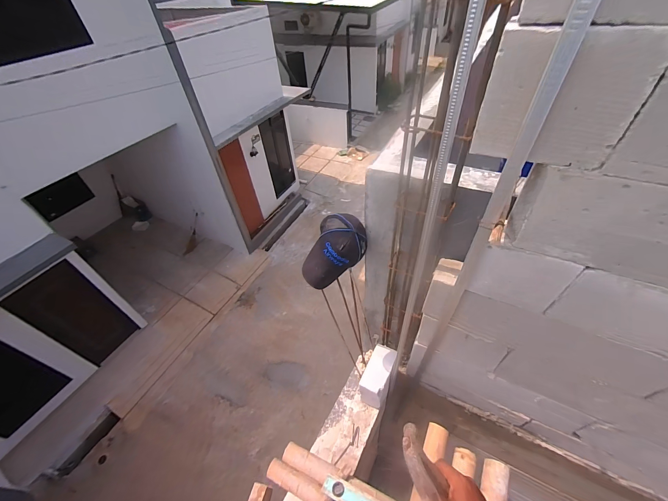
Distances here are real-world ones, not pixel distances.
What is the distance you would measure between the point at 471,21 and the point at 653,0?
0.706 feet

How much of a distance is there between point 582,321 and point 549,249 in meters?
0.24

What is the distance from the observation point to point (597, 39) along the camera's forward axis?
0.40m

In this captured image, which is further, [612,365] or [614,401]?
[614,401]

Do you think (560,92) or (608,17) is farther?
(560,92)

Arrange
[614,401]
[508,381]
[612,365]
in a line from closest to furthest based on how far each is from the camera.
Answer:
[612,365] < [614,401] < [508,381]

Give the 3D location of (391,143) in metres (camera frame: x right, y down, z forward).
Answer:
(0.192, -0.357, 0.961)

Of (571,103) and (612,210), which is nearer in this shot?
(571,103)

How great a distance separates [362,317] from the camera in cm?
143.5

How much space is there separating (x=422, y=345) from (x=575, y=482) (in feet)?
4.49

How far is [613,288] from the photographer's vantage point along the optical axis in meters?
0.62

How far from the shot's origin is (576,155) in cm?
49.4

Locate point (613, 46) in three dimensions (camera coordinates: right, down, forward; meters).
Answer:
(0.380, -0.278, 0.393)

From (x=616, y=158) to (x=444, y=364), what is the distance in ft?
3.00

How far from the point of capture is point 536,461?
1.67 m

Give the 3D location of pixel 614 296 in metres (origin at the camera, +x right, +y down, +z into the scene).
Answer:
(0.609, 0.100, 0.628)

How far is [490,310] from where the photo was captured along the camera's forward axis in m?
0.83

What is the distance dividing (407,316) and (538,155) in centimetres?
54.9

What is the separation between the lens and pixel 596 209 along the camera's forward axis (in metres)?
0.53

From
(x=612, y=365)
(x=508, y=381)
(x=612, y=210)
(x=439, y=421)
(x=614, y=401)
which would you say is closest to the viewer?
(x=612, y=210)

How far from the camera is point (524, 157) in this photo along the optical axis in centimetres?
51.9

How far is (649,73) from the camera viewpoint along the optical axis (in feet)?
1.29

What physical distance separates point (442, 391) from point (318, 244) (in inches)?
34.21
